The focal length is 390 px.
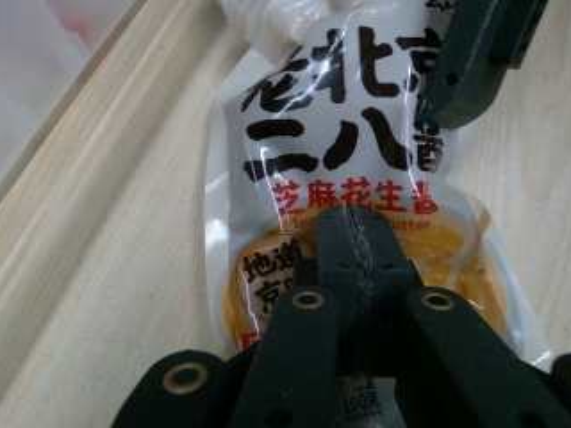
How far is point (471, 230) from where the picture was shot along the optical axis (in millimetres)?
86

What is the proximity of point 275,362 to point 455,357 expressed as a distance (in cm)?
2.5

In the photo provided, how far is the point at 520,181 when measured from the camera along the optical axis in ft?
0.402

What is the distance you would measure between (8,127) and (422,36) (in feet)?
0.361

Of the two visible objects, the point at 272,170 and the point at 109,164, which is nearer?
the point at 272,170

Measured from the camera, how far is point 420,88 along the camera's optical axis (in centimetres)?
8.4

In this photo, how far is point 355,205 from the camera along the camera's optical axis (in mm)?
89

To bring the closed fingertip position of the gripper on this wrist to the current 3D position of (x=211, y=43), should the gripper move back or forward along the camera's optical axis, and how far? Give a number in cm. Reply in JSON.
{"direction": "forward", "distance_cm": 2.6}

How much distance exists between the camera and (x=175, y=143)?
0.411 feet

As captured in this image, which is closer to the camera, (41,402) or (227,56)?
(41,402)

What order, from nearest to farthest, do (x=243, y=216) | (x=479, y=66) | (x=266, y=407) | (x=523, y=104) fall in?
(x=266, y=407)
(x=479, y=66)
(x=243, y=216)
(x=523, y=104)

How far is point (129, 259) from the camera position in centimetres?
11.3

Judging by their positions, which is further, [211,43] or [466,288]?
[211,43]

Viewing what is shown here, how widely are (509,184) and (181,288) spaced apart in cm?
10.8

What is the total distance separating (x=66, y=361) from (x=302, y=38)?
4.06 inches

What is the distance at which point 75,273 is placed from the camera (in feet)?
0.367

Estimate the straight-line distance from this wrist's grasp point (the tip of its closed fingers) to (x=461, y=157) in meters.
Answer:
0.050

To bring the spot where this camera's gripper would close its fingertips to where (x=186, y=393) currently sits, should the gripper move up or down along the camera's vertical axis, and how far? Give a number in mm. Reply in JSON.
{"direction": "down", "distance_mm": 17}

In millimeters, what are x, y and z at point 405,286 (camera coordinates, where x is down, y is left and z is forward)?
(13, -22, 70)

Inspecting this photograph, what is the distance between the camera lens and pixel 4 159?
112 millimetres

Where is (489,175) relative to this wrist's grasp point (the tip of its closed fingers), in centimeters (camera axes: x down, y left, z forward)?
(-2.0, -4.9, 1.1)

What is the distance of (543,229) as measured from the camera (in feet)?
0.385

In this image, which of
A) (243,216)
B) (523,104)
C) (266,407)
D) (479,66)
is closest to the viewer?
(266,407)

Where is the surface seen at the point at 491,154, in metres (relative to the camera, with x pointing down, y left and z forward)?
(-0.020, -0.070, 0.126)

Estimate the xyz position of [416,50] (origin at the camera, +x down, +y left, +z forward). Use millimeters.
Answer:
(-40, -32, 91)

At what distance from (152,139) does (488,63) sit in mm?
97
